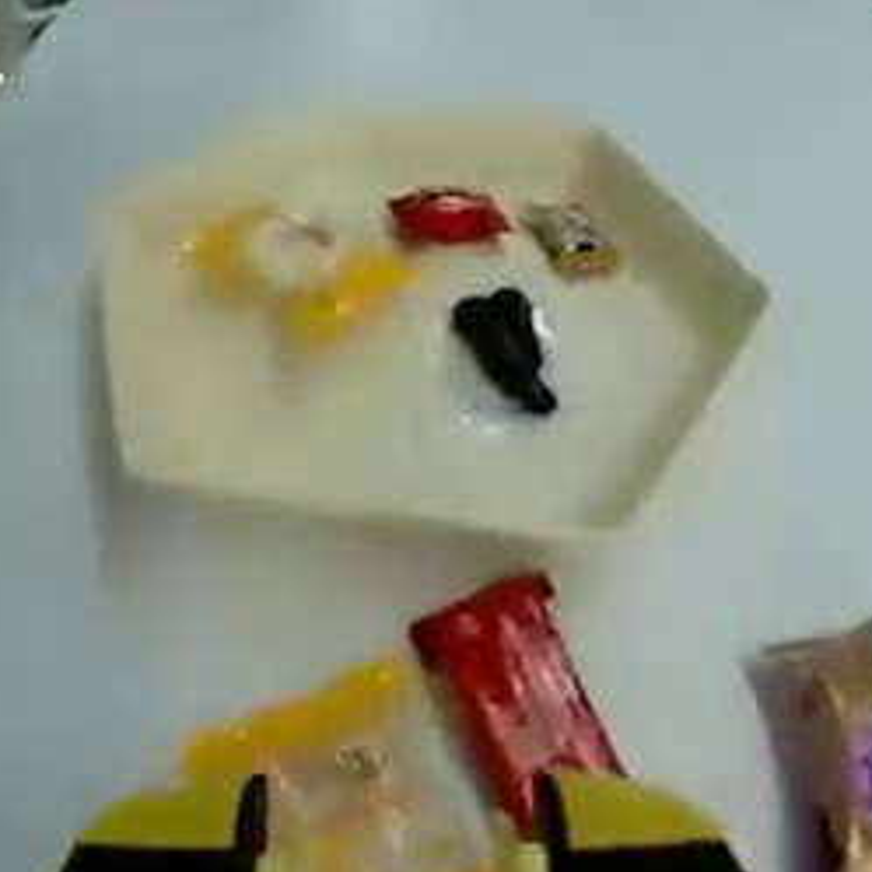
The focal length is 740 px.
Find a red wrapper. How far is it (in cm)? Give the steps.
Pixel: (495, 646)
Opposite edges: (466, 730), (575, 673)
Size in the image = sqrt((575 - 466)^2 + (730 - 673)^2) = 123 px
Physical size: about 2.7 cm
Depth = focal length * physical size / size in the image = 740 * 2.7 / 123 = 16.2 cm
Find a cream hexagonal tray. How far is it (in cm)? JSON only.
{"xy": [376, 421], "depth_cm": 21.0}
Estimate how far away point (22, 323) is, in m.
0.241
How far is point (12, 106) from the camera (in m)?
0.363
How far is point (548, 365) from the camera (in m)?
0.225
